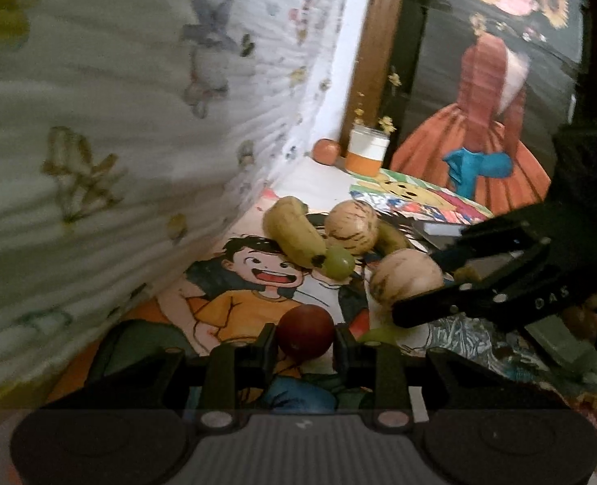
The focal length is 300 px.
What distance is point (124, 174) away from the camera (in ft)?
0.302

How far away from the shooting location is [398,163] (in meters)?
0.896

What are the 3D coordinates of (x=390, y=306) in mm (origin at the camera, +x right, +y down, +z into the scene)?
(59, 41, 187)

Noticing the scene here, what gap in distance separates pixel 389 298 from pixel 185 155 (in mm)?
144

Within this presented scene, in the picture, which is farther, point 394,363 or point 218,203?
point 218,203

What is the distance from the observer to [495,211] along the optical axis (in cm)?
87.6

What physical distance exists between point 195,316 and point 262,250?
105 millimetres

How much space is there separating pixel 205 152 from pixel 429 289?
0.490ft

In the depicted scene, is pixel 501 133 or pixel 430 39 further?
pixel 501 133

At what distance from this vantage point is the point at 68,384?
0.095 m

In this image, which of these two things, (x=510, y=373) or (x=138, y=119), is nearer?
(x=138, y=119)

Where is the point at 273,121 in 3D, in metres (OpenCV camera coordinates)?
(-0.021, -0.103, 0.243)

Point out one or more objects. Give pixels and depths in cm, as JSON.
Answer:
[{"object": "orange fruit", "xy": [326, 151], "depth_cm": 63.3}, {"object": "small dark red fruit", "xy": [304, 332], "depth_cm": 13.9}]

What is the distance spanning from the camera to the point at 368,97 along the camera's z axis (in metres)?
0.635

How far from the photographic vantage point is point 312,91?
1.299 ft

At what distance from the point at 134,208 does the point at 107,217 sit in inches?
0.55

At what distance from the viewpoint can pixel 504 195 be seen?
2.773 feet

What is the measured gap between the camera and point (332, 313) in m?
0.205
